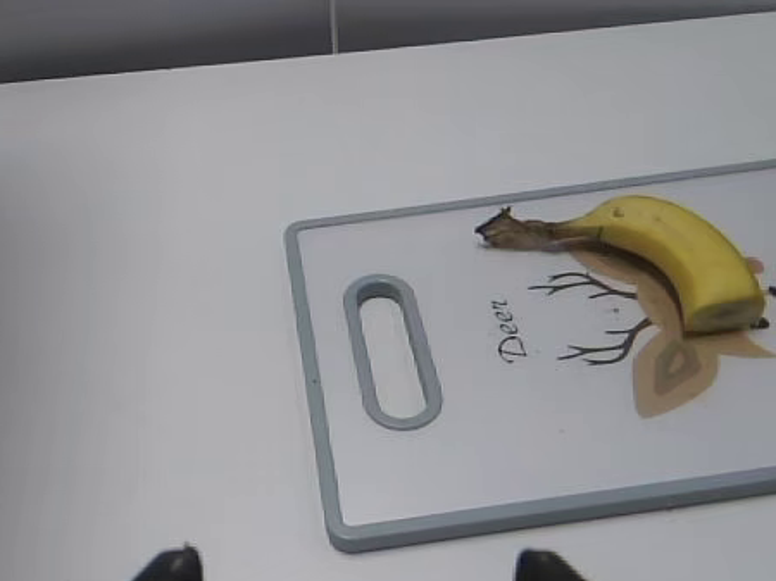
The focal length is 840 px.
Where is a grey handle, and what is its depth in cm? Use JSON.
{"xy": [378, 285], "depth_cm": 48.2}
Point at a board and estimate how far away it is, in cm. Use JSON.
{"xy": [566, 404], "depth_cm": 42.1}
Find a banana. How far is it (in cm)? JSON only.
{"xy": [716, 285], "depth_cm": 43.0}
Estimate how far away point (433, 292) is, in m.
0.48
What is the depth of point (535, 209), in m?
0.52
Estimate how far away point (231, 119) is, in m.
0.60
